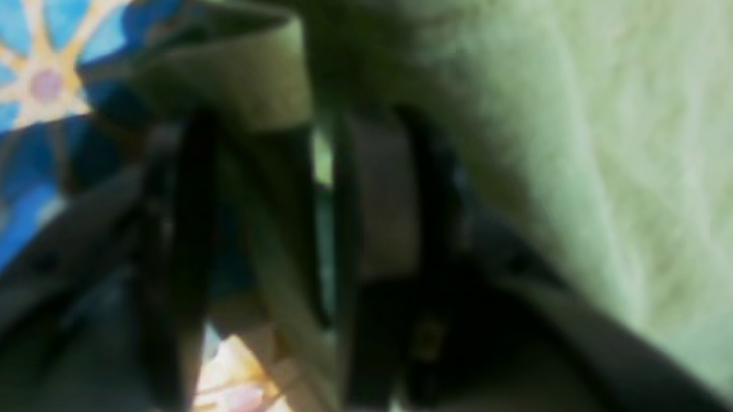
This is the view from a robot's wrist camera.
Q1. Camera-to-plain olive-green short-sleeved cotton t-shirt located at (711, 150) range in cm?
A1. 21.3 cm.

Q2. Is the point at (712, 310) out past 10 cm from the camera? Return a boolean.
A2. True

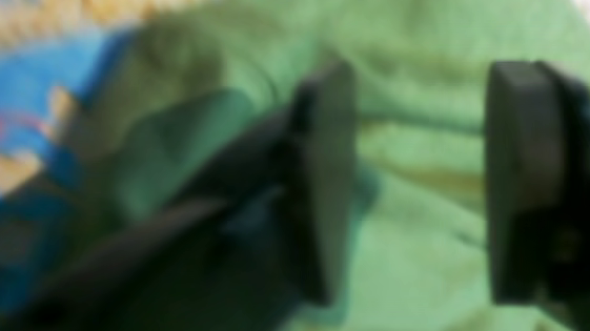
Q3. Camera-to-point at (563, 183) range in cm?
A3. 8.2 cm.

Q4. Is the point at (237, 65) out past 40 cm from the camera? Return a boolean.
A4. False

